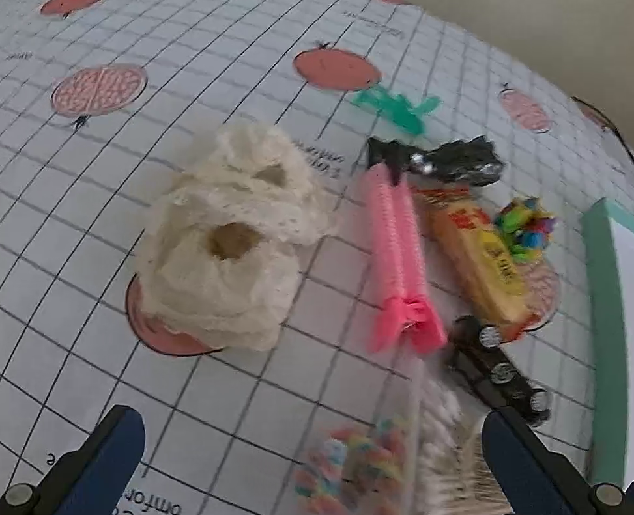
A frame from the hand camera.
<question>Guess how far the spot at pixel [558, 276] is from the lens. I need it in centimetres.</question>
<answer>The spot at pixel [558, 276] sits 25.1 cm from the camera.</answer>
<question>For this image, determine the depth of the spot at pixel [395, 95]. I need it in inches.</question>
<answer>In camera coordinates, the spot at pixel [395, 95] has a depth of 11.6 in.</answer>
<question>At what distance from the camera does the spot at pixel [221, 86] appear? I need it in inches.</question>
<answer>The spot at pixel [221, 86] appears at a camera distance of 10.2 in.</answer>
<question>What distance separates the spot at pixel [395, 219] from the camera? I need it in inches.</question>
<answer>The spot at pixel [395, 219] lies at roughly 8.1 in from the camera.</answer>
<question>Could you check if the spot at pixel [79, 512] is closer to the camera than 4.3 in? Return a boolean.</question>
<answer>True</answer>
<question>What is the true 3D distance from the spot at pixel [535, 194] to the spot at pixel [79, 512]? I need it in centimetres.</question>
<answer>The spot at pixel [535, 194] and the spot at pixel [79, 512] sit about 33.5 cm from each other.</answer>
